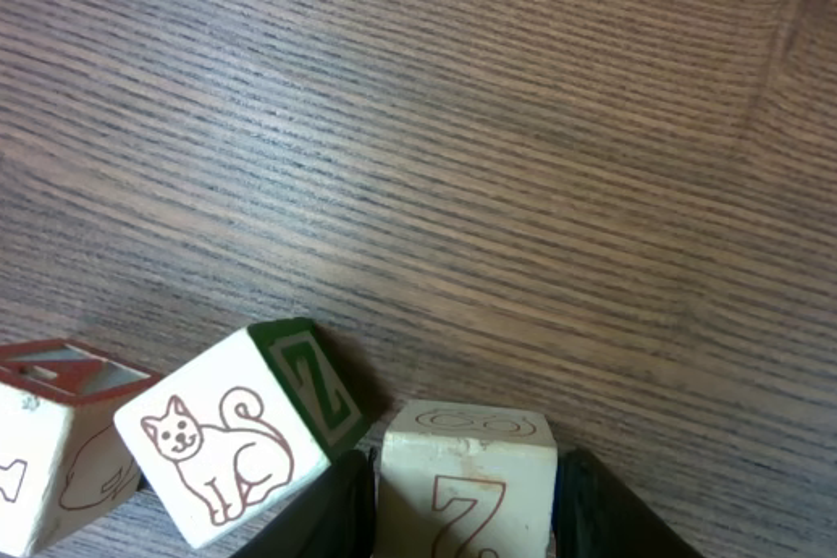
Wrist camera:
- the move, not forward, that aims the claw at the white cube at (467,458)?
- 0.0 centimeters to the right; 1.2 centimeters up
